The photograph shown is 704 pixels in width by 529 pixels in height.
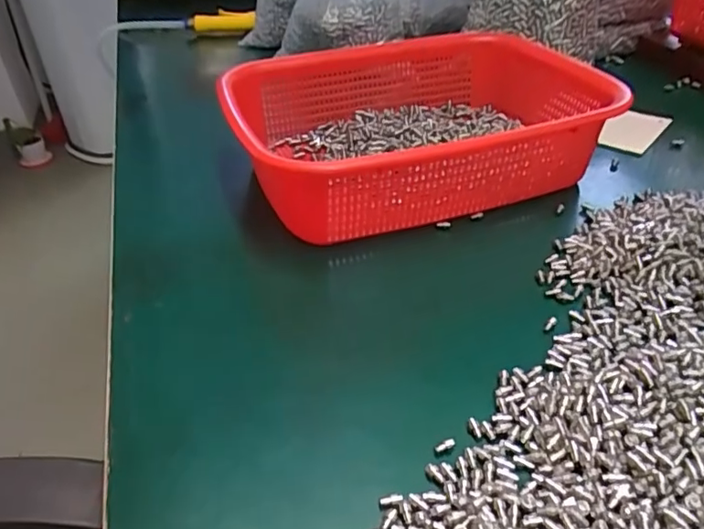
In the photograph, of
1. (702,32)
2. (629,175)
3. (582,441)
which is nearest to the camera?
(582,441)

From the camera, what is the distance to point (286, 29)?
0.717 metres

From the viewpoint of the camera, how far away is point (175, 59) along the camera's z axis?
3.020 feet

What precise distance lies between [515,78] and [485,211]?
17.7 centimetres

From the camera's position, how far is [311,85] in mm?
502

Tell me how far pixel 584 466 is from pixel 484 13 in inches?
19.41

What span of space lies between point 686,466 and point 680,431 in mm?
19

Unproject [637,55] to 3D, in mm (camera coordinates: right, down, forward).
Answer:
(339, -248, 673)

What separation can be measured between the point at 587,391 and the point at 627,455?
0.037m

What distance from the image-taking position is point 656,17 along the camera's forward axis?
0.668m

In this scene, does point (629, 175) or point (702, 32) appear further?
point (702, 32)

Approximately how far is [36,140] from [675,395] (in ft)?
8.879

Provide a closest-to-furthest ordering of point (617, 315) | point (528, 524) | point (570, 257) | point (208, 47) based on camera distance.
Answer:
point (528, 524), point (617, 315), point (570, 257), point (208, 47)

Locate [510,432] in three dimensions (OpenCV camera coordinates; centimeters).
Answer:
(7.5, 7.9, 26.7)

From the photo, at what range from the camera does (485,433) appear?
0.267m

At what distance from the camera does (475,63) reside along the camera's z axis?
0.531 metres

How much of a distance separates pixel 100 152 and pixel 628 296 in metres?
2.448

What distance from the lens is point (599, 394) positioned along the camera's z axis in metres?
0.276

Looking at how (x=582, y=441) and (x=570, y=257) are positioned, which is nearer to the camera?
(x=582, y=441)

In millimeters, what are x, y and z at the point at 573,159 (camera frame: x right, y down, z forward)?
(163, -77, 416)

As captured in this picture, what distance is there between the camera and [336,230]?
380 mm

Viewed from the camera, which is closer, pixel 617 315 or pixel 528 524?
pixel 528 524

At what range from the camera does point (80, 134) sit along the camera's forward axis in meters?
2.604
